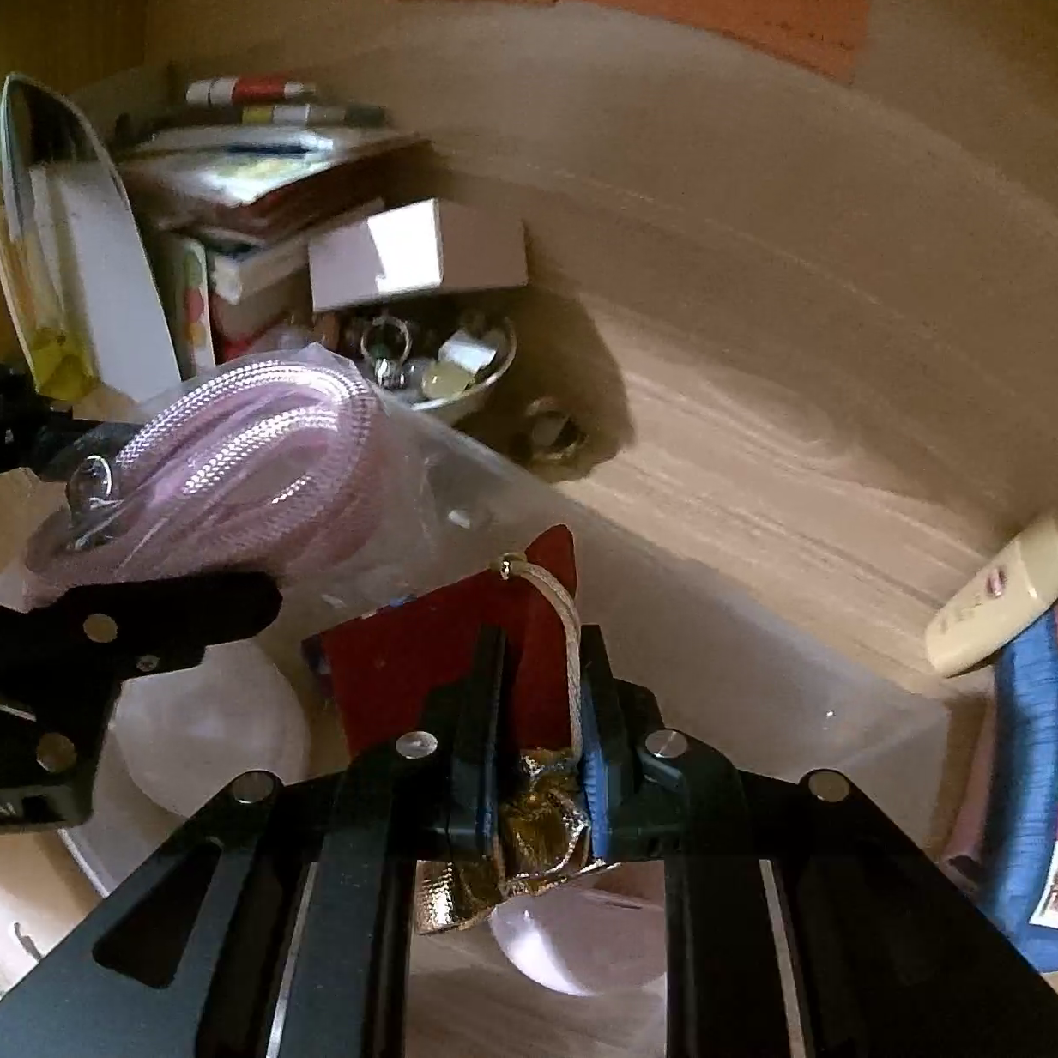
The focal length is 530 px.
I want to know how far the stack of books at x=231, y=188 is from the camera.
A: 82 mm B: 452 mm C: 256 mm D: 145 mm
D: 145 mm
